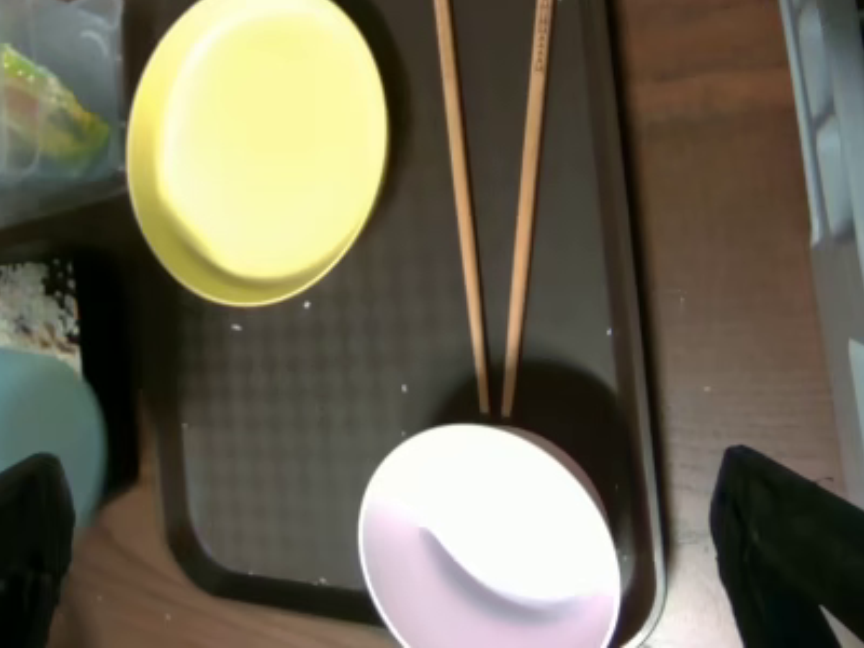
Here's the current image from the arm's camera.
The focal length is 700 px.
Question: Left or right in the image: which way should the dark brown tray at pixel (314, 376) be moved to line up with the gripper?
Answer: right

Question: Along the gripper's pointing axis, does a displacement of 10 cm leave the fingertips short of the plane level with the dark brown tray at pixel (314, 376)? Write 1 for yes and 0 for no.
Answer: 1

